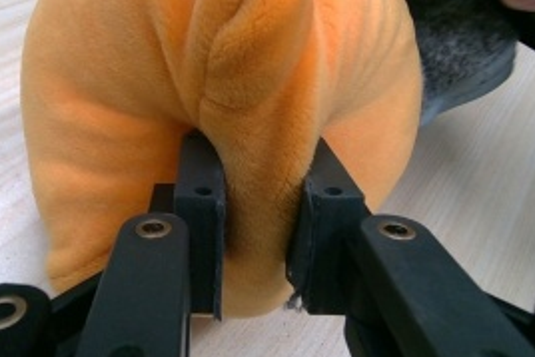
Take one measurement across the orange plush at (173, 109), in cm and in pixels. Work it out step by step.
Physical size ≈ 9.9 cm
Edges: (22, 109), (418, 109)
Size in the image = 418 - 22 = 396 px
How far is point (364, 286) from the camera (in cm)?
7.0
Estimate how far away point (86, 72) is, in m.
0.091
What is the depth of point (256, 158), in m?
0.082
